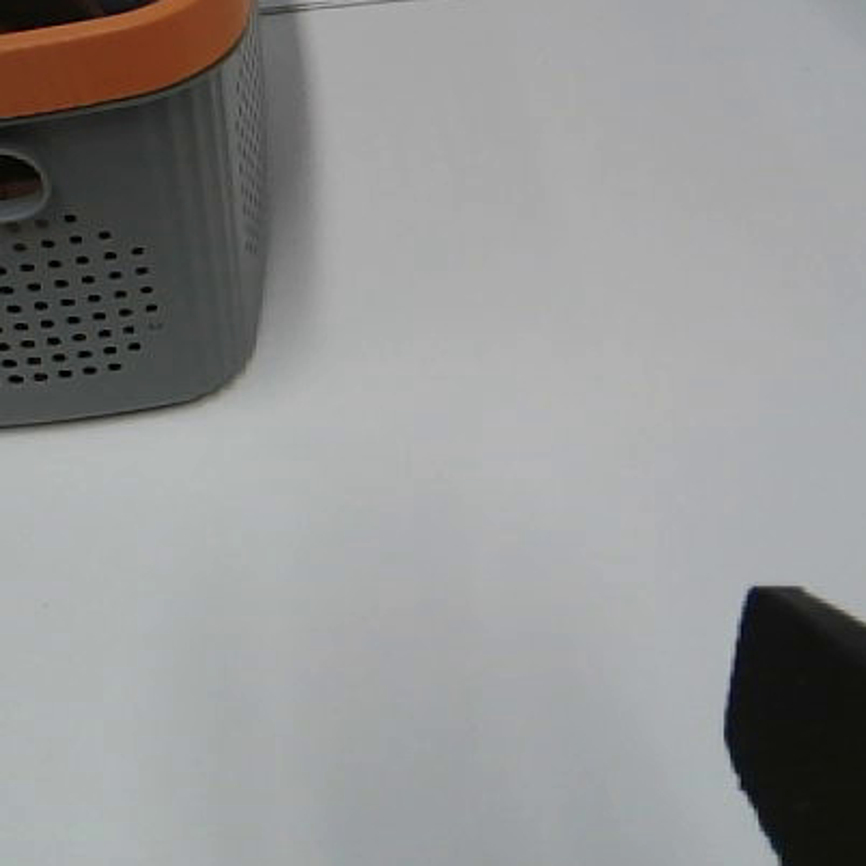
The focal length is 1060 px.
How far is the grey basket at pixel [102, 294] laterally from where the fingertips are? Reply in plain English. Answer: Maybe 7.5 centimeters to the left.
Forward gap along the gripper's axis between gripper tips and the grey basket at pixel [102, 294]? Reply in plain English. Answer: I'd say 29.9 centimeters.
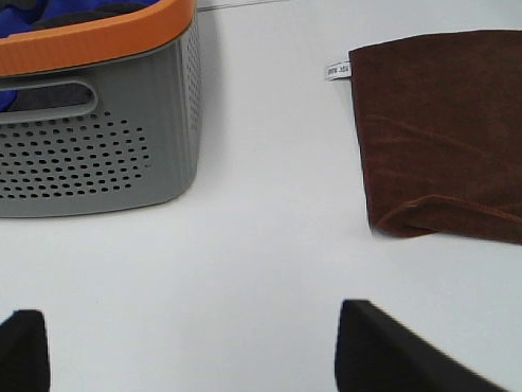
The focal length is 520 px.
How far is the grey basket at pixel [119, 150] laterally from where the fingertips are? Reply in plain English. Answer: Maybe 5.0 centimeters to the left.
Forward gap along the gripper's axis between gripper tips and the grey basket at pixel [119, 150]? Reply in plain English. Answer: I'd say 30.9 centimeters.
